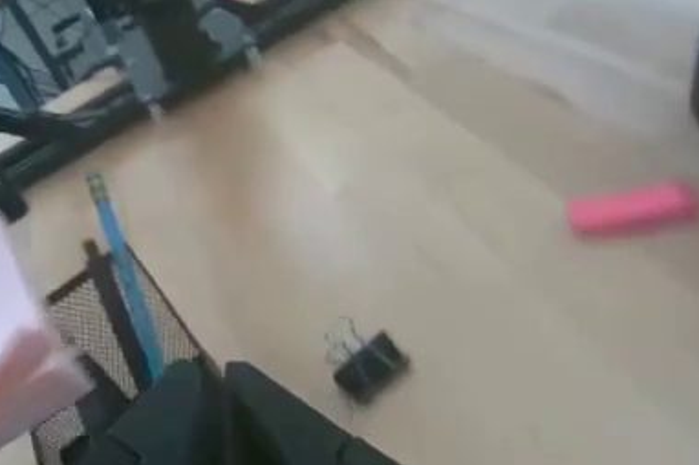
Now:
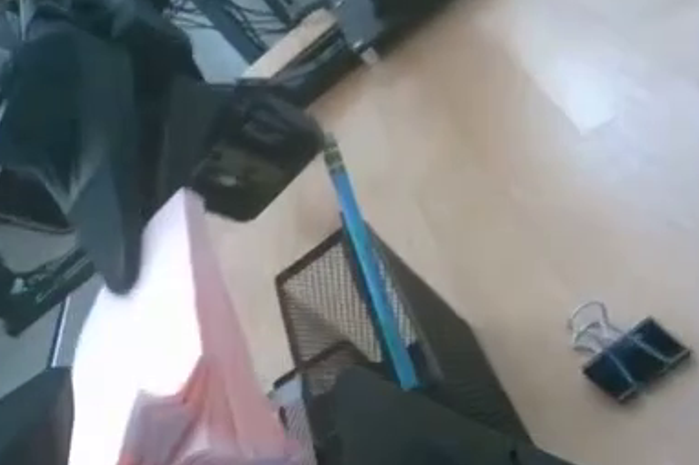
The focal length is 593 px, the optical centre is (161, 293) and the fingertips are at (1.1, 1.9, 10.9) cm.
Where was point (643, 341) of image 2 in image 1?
[377, 350]
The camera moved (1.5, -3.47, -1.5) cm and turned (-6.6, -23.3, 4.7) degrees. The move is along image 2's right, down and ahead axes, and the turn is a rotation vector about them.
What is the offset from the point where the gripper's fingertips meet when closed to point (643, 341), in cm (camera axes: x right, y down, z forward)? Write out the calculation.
In image 1: (377, 350)
Lens distortion: small
Without the rotation = (377, 350) rotated by (6.6, 23.3, -4.7) degrees = (721, 252)
Disparity in y = 252 - 341 = -89 px
Pixels from centre = 252 - 293 = -41 px
Depth = (focal length * move down - pixels from centre * move ahead) / disparity = (593 * (-3.47) - (-41) * (-1.5)) / (-89) = (-2057.71 - 61.5) / (-89) = -2119.21 / (-89) = 23.8 cm
Right of the camera ~ 19.6 cm
Down from the camera ~ 1.9 cm
Offset = (right, down, depth) - fingertips = (19.6, 1.9, 23.8) - (1.1, 1.9, 10.9) = (18.5, 0.0, 12.9) cm
Between the fingers? no
